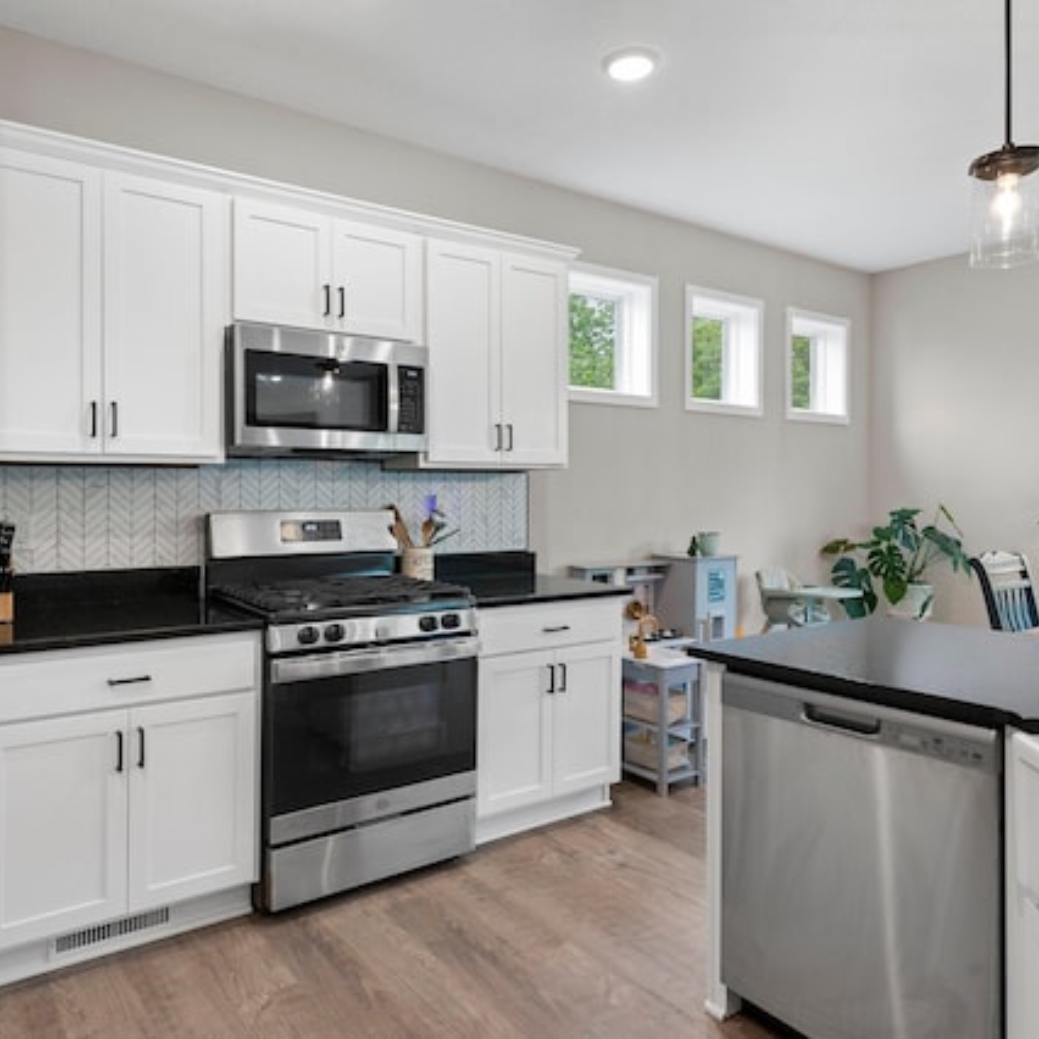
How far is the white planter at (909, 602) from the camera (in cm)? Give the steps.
Opposite edges: (888, 607), (933, 607)
Real span ≈ 28.3 cm
Span in the image = 933 - 888 = 45 px
Focal length ≈ 840 px
Distance = focal length × real span / span in the image = 840 × 28.3 / 45 = 528.3 cm
